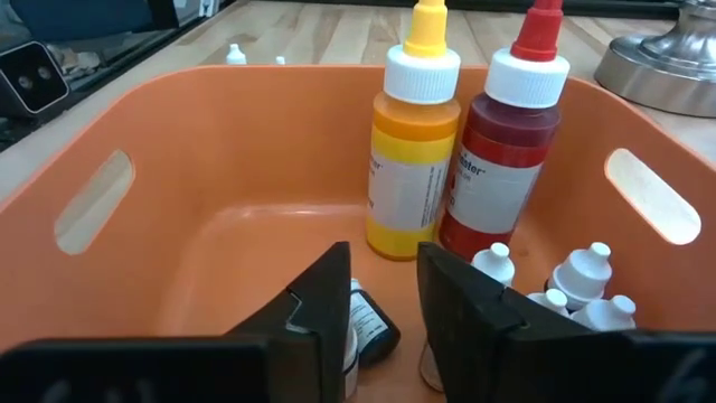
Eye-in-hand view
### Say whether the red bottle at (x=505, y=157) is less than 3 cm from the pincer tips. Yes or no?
No.

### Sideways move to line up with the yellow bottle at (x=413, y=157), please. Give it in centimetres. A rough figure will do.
right by 1

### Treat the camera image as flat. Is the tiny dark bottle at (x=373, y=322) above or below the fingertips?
Below.

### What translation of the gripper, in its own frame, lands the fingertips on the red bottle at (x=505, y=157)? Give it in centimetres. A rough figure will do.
right by 5, up by 2 and forward by 4

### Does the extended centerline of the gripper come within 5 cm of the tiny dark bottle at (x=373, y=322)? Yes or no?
Yes.

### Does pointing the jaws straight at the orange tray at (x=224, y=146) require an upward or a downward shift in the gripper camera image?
up

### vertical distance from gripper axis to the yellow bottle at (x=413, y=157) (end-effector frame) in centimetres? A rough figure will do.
up by 2

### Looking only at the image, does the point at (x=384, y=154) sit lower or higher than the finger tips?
Higher.

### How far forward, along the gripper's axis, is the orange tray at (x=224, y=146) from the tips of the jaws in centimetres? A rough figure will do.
8

